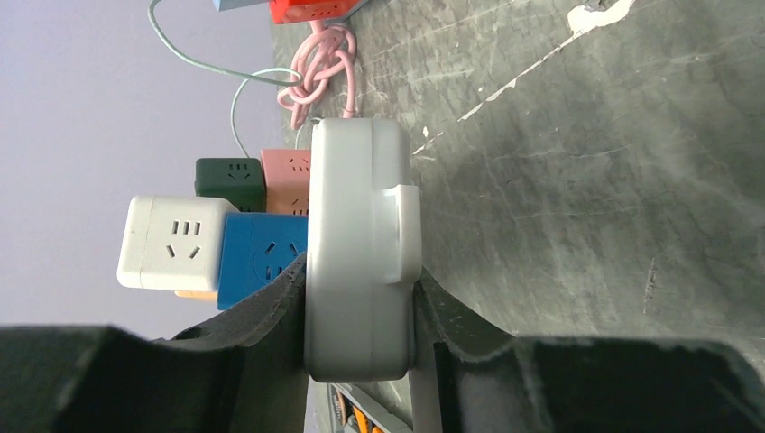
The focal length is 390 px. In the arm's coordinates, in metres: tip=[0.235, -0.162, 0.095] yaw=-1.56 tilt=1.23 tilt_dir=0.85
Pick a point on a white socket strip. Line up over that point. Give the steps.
White socket strip: pixel (361, 226)
Spot straight below the gripper: (539, 240)
Offset right in the image ≈ 0.032 m, after correcting for the viewing angle (in raw pixels, the point is left of the landing spot)
Offset up in the image ≈ 0.023 m
Image right, in the arm's axes = (cos(yaw), sin(yaw)) = (cos(-1.56), sin(-1.56)) = (0.011, -1.000)
Image up, in the arm's axes = (-sin(yaw), cos(yaw)) = (1.000, 0.011)
Move = offset right × image right + offset up × image up = 0.032 × (0.011, -1.000) + 0.023 × (1.000, 0.011) = (0.023, -0.032) m
New position = tip + move = (0.235, -0.162) + (0.023, -0.032) = (0.258, -0.194) m
Length of the move = √(0.023² + (-0.032)²) = 0.039 m
Lined up already (within 0.02 m)? 0.039 ≥ 0.02, so no
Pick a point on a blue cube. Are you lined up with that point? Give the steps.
Blue cube: pixel (262, 257)
Spot straight below the gripper: (539, 240)
Offset right in the image ≈ -0.090 m
Offset up in the image ≈ -0.020 m
Image right, in the arm's axes = (cos(yaw), sin(yaw)) = (cos(-1.56), sin(-1.56)) = (0.011, -1.000)
Image up, in the arm's axes = (-sin(yaw), cos(yaw)) = (1.000, 0.011)
Move = offset right × image right + offset up × image up = -0.090 × (0.011, -1.000) + (-0.020) × (1.000, 0.011) = (-0.021, 0.090) m
New position = tip + move = (0.235, -0.162) + (-0.021, 0.090) = (0.214, -0.072) m
Length of the move = √((-0.021)² + 0.090²) = 0.092 m
Lined up (within 0.02 m)? 0.092 ≥ 0.02, so no
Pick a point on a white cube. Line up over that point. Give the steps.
White cube: pixel (172, 244)
Spot straight below the gripper: (539, 240)
Offset right in the image ≈ -0.110 m
Offset up in the image ≈ -0.013 m
Image right, in the arm's axes = (cos(yaw), sin(yaw)) = (cos(-1.56), sin(-1.56)) = (0.011, -1.000)
Image up, in the arm's axes = (-sin(yaw), cos(yaw)) = (1.000, 0.011)
Move = offset right × image right + offset up × image up = -0.110 × (0.011, -1.000) + (-0.013) × (1.000, 0.011) = (-0.014, 0.110) m
New position = tip + move = (0.235, -0.162) + (-0.014, 0.110) = (0.221, -0.052) m
Length of the move = √((-0.014)² + 0.110²) = 0.111 m
Lined up already (within 0.02 m)? 0.111 ≥ 0.02, so no
